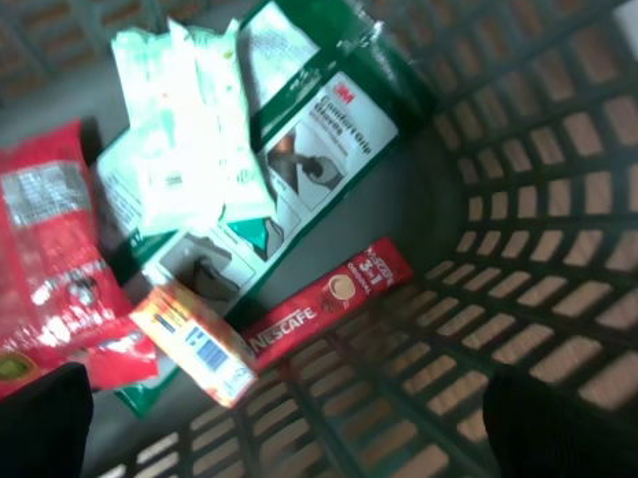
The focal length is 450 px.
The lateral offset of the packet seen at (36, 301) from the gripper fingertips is 13.7 centimetres to the left.
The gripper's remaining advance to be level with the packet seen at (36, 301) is 13.1 centimetres.
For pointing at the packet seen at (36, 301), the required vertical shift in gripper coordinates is down.
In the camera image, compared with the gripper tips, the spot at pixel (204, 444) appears lower.
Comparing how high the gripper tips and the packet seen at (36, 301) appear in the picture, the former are lower.
